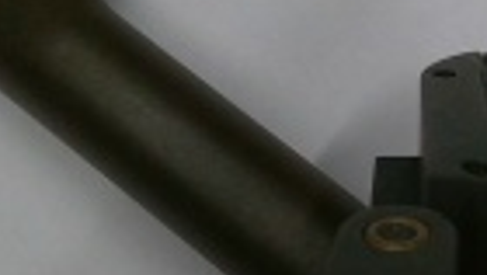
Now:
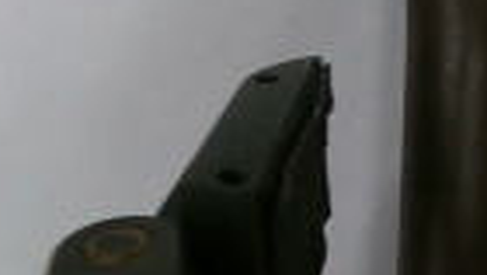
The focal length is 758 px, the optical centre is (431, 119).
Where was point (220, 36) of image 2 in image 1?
out of view
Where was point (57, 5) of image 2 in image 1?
out of view
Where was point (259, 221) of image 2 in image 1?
on the gripper
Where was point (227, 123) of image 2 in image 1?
on the gripper
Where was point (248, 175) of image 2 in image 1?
on the gripper
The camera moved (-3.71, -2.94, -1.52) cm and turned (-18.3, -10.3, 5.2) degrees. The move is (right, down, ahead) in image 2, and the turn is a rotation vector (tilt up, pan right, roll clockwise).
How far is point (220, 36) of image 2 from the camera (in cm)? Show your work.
In image 1: out of view, so can't triangulate
Estimated depth ≈ 13.7 cm
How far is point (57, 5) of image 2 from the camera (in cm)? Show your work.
In image 1: out of view, so can't triangulate
Estimated depth ≈ 13.9 cm
